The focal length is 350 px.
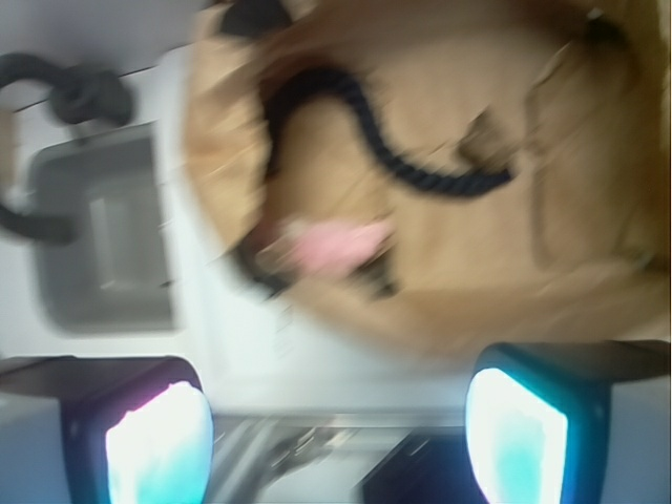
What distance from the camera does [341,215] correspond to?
0.256 metres

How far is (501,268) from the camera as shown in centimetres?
23.7

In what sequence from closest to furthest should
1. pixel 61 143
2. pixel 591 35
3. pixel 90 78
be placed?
pixel 591 35, pixel 90 78, pixel 61 143

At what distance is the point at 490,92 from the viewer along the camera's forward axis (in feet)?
0.761

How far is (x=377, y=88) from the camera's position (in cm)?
24.5

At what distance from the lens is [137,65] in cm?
29.2

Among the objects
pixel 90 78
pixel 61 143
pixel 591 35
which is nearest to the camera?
pixel 591 35

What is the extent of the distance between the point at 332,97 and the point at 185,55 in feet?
0.461

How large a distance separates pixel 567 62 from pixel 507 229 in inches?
4.73

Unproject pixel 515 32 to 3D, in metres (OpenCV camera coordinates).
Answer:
(0.133, -0.152, 0.219)

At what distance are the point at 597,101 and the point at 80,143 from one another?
0.428m

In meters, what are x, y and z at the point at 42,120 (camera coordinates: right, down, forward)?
(-0.279, -0.138, 0.323)

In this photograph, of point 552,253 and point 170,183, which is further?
point 170,183

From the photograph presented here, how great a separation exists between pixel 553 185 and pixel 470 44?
4.42 inches

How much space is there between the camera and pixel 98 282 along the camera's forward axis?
32.4cm

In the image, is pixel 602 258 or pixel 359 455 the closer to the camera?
pixel 602 258

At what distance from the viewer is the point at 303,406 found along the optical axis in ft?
0.876

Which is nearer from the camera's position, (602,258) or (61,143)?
(602,258)

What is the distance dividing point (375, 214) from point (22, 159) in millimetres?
358

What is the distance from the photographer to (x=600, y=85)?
8.29 inches

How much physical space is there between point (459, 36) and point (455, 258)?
0.154 metres

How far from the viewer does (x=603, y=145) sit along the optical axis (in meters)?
0.216

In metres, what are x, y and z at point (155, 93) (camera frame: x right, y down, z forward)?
(-0.140, -0.140, 0.288)
